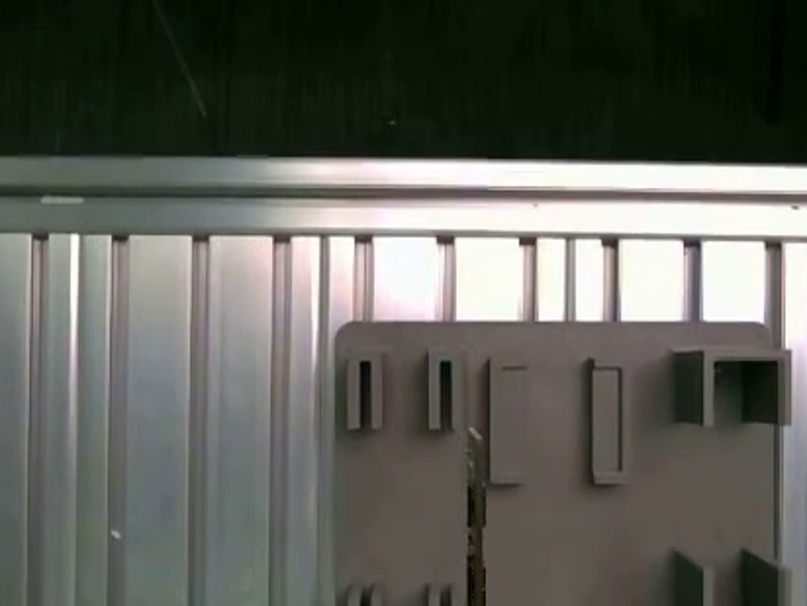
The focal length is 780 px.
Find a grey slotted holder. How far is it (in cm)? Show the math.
Location: (641, 583)
Endpoints: (335, 550), (772, 550)
Size in pixels = 772 - 335 = 437 px
True size ~ 20.6 cm
Distance = focal length * true size / size in pixels = 780 * 20.6 / 437 = 36.8 cm
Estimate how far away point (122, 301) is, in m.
0.378
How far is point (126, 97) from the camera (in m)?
1.165
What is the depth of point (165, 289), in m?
0.375
